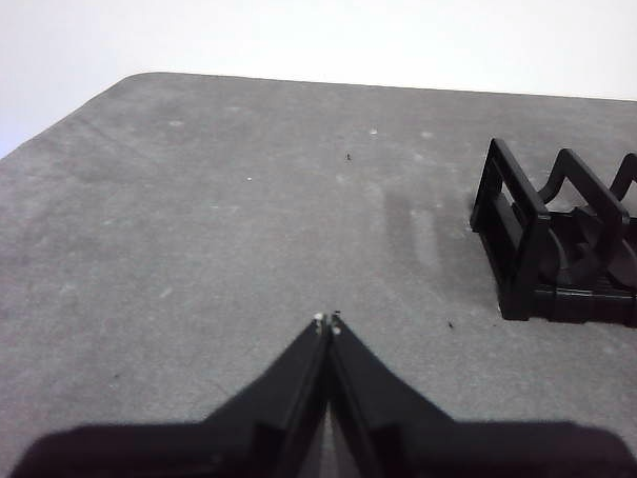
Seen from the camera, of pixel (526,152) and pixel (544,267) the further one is pixel (526,152).
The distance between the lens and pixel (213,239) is 371 mm.
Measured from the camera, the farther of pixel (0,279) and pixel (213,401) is pixel (0,279).
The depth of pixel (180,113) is 601 mm.
